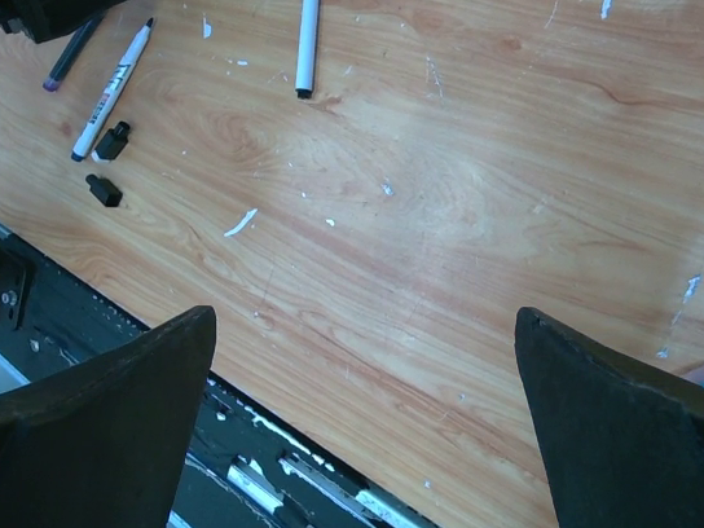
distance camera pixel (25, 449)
The z-distance from the camera to pixel (25, 449) is 6.9 cm.

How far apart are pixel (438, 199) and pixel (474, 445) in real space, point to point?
The straight-line distance between pixel (438, 199) and pixel (474, 445) is 13.7 cm.

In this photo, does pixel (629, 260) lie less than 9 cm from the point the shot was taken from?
No.

